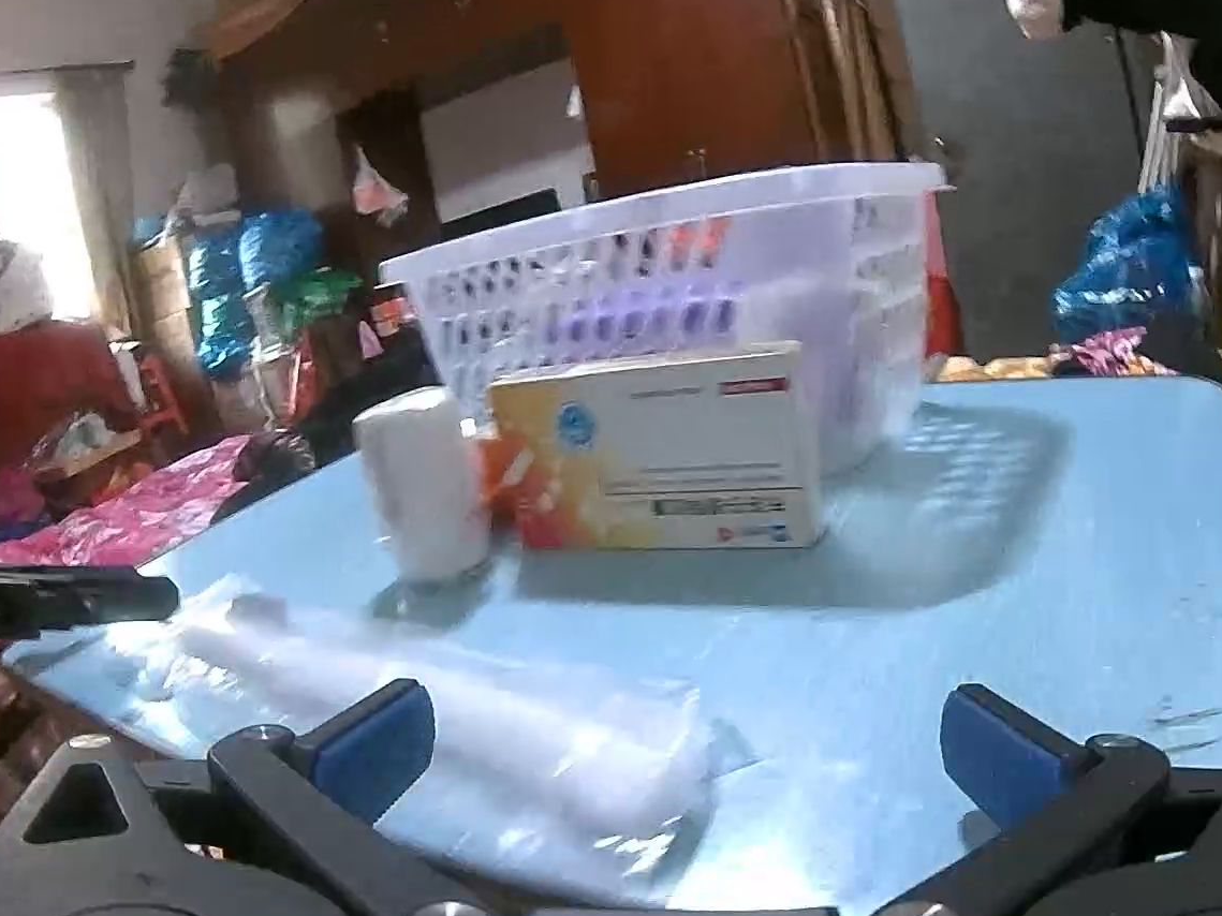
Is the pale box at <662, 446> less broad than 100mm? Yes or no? Yes
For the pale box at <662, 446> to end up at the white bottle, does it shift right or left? left
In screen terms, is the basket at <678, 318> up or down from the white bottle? up
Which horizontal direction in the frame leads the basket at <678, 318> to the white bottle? left
